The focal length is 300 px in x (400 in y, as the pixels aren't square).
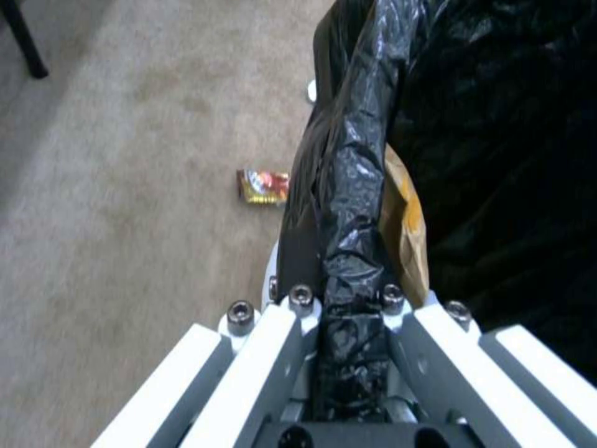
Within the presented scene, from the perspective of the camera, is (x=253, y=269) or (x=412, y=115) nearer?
(x=412, y=115)

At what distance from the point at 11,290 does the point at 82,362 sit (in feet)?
0.44

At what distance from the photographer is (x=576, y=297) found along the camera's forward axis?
0.20 metres

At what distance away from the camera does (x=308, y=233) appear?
0.12 meters

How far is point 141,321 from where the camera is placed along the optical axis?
47.3cm

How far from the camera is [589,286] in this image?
0.19 meters

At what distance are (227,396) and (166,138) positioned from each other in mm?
620

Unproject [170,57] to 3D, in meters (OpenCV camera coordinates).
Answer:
(-0.294, -0.286, 0.684)

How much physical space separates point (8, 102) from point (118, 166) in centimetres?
20.9

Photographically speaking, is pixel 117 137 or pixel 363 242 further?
pixel 117 137

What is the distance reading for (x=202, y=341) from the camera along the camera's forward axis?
0.273 ft

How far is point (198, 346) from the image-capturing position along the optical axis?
82mm

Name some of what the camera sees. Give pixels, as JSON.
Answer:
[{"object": "black bag", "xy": [357, 162]}]

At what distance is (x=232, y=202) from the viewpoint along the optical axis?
598 millimetres

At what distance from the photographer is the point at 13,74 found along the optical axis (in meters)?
0.56

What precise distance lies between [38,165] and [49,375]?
0.28m

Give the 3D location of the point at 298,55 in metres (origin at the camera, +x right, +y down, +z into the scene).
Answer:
(0.000, -0.340, 0.810)

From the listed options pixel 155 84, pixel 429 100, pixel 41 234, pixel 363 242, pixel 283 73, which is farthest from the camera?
pixel 283 73
